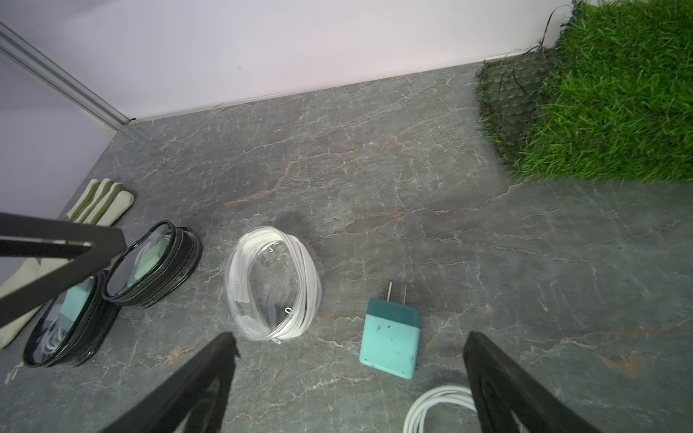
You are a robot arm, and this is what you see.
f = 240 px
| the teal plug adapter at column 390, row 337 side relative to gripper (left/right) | right |
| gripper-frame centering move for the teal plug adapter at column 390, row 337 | right by 3.1 cm, then down by 7.2 cm |
